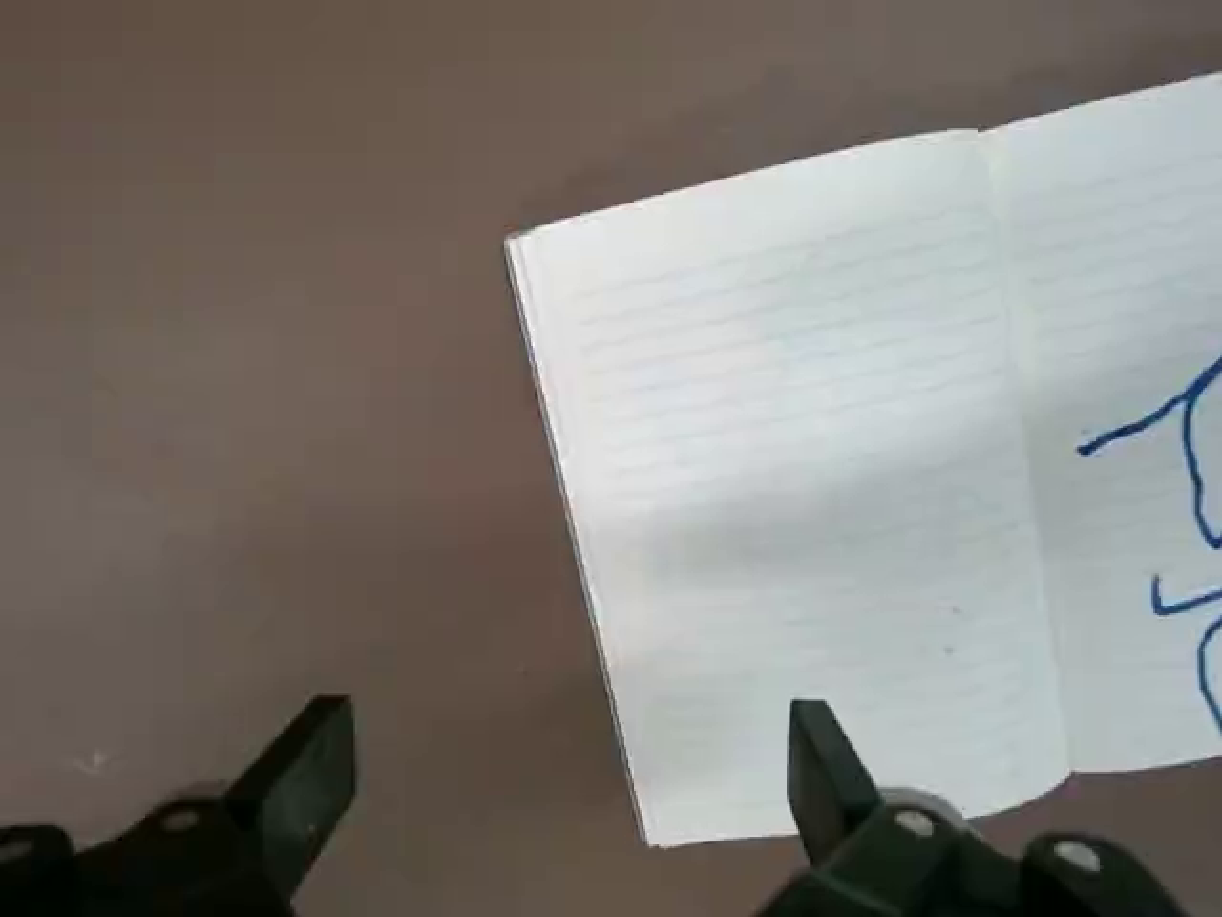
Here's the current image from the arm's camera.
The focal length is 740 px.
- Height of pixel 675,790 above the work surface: 0 cm.
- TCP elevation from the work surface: 9 cm.
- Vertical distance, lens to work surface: 24 cm.
